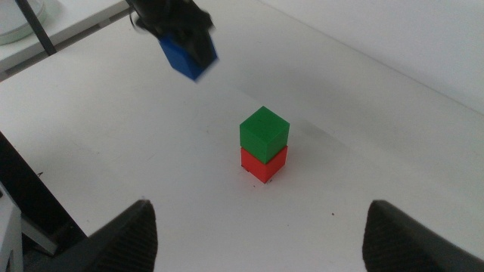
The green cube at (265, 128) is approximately 3in in width.
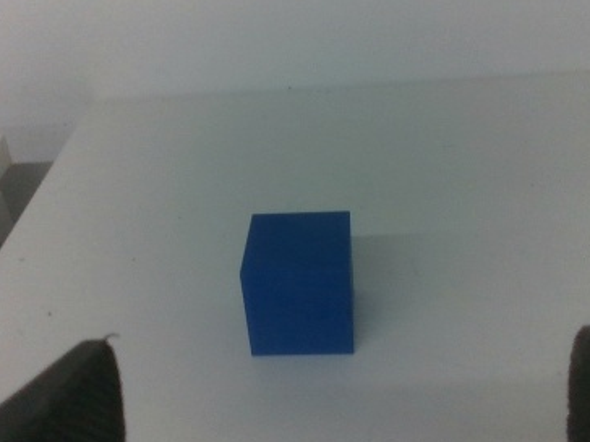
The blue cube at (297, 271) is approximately 2in in width.
